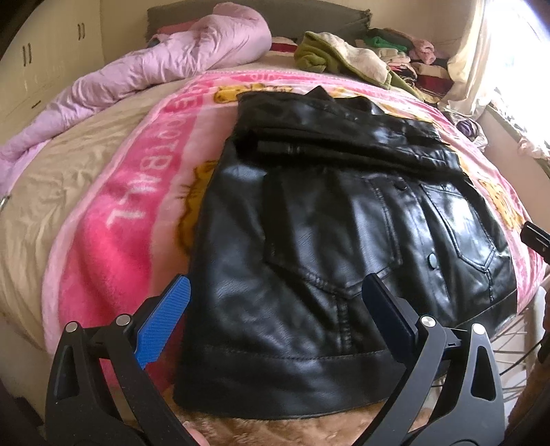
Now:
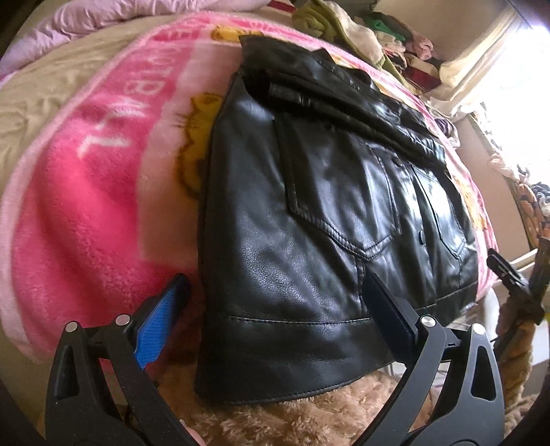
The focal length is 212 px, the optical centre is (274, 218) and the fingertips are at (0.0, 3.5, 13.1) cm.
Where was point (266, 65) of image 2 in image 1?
[253, 124]
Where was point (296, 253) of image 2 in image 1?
[268, 296]
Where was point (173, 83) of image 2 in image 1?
[179, 156]
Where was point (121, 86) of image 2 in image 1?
[138, 163]
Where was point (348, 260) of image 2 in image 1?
[327, 301]
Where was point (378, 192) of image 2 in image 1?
[372, 225]
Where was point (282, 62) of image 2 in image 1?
[268, 118]
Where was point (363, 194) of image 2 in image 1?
[350, 232]
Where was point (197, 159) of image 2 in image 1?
[192, 224]
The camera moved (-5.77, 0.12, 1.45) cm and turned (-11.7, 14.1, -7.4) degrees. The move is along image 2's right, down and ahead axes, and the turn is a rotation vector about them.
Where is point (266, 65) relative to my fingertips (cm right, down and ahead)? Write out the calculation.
Match in image 1: (253, 124)
Lens distortion: large, but it mostly cancels out here
Corrected for the turn = (253, 124) rotated by (11.7, -14.1, 7.4) degrees = (210, 53)
Shift in x = 210 - 266 = -56 px
Pixels from centre = 210 - 274 = -64 px
Depth = (focal length * move right - pixels from centre * move ahead) / shift = (212 * (-5.77) - (-64) * 1.45) / (-56) = (-1223.24 - (-92.8)) / (-56) = -1130.44 / (-56) = 20.2 cm
Right of the camera: about -0.9 cm
Down from the camera: about -18.1 cm
Offset = (right, down, depth) - fingertips = (-0.9, -18.1, 20.2) - (0.0, 3.5, 13.1) = (-0.9, -21.6, 7.1) cm
Between the fingers? no
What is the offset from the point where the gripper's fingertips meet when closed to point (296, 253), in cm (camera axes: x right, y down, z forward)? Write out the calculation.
Match in image 1: (268, 296)
Lens distortion: small
Corrected for the turn = (268, 296) rotated by (11.7, -14.1, 7.4) degrees = (209, 247)
Shift in x = 209 - 296 = -87 px
Pixels from centre = 209 - 274 = -65 px
Depth = (focal length * move right - pixels from centre * move ahead) / shift = (212 * (-5.77) - (-65) * 1.45) / (-87) = (-1223.24 - (-94.25)) / (-87) = -1128.99 / (-87) = 13.0 cm
Right of the camera = (x - centre x) * depth / focal length = (296 - 274) * 13.0 / 212 = 1.3 cm
Down from the camera = (y - centre y) * depth / focal length = (253 - 218) * 13.0 / 212 = 2.1 cm
Offset = (right, down, depth) - fingertips = (1.3, 2.1, 13.0) - (0.0, 3.5, 13.1) = (1.3, -1.4, -0.1) cm
Between the fingers? maybe
